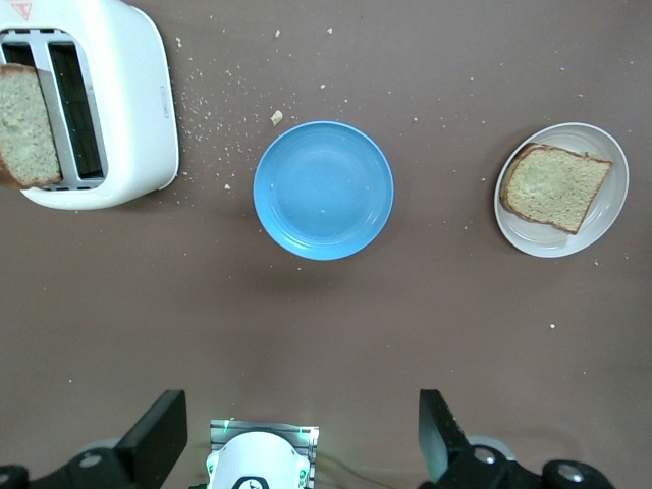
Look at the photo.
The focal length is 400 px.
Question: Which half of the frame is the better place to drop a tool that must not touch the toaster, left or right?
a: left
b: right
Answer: b

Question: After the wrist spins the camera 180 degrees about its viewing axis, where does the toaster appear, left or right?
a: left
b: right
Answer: b

